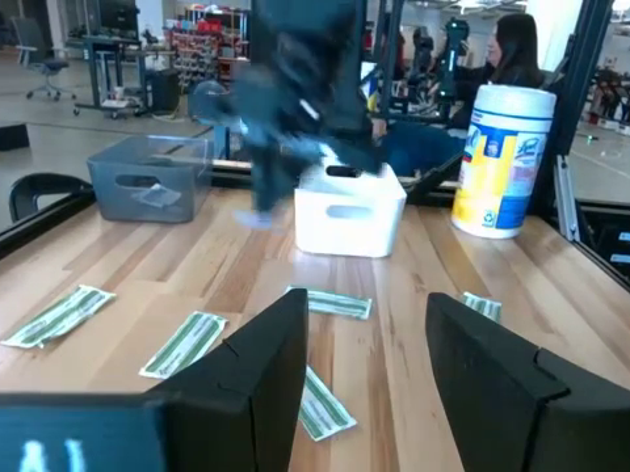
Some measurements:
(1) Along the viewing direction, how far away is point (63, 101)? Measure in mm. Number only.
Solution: 4884
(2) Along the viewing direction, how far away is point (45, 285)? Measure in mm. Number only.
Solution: 438
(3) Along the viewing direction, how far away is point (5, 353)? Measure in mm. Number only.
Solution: 342
